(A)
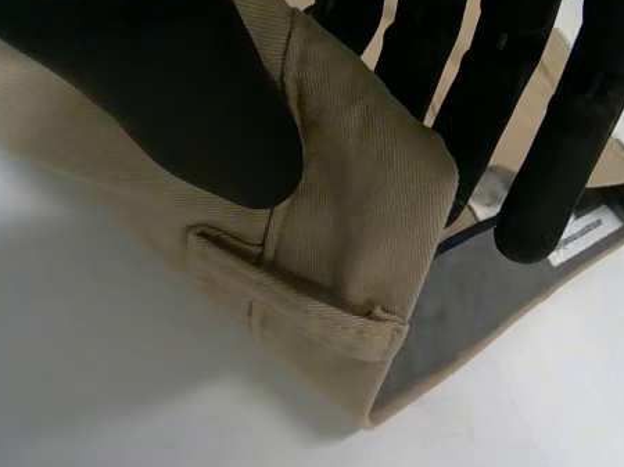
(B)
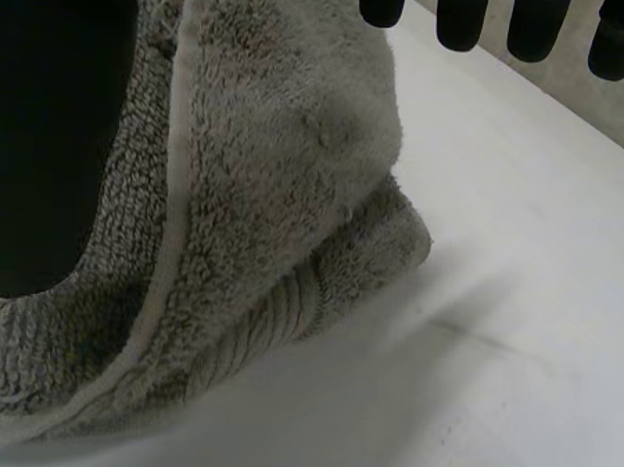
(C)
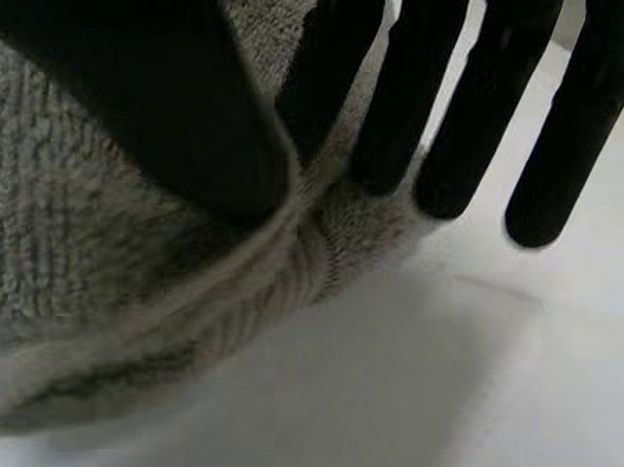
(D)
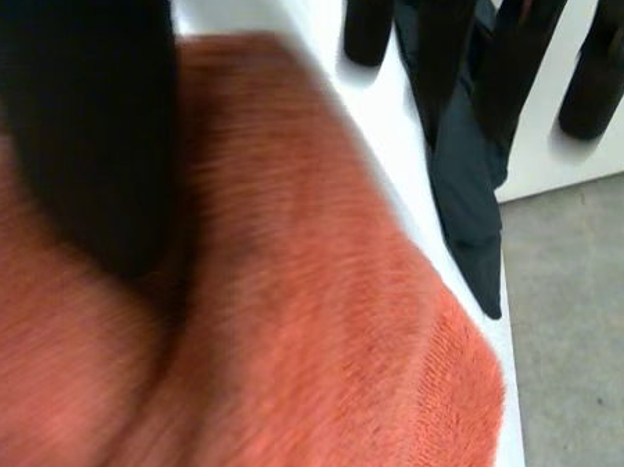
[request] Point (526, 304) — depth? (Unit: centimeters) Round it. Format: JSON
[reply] {"answer_cm": 78}
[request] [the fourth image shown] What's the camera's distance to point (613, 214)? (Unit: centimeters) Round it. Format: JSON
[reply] {"answer_cm": 79}
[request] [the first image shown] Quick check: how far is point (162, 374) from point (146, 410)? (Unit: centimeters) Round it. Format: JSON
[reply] {"answer_cm": 1}
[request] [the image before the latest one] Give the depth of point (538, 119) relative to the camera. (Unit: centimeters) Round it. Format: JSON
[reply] {"answer_cm": 37}
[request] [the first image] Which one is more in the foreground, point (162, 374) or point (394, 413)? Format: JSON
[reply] {"answer": "point (162, 374)"}
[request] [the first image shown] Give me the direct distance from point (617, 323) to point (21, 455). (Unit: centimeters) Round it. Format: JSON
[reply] {"answer_cm": 30}
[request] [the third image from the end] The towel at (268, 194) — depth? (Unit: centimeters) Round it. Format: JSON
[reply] {"answer_cm": 16}
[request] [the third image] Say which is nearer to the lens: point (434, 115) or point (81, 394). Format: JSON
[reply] {"answer": "point (81, 394)"}
